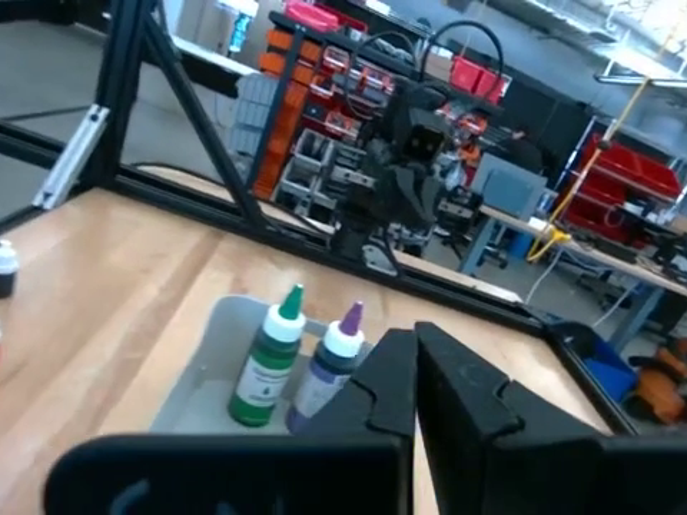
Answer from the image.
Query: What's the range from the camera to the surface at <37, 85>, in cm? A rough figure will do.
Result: I'd estimate 343 cm.
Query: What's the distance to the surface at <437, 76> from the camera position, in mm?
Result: The surface at <437, 76> sits about 2160 mm away.
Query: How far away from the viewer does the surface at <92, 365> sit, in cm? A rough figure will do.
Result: The surface at <92, 365> sits about 36 cm away.
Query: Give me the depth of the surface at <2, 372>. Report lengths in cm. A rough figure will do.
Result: The surface at <2, 372> sits about 33 cm away.
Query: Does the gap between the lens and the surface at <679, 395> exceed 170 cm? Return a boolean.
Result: True
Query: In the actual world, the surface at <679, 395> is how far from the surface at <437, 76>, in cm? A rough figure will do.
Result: Straight line: 212 cm.
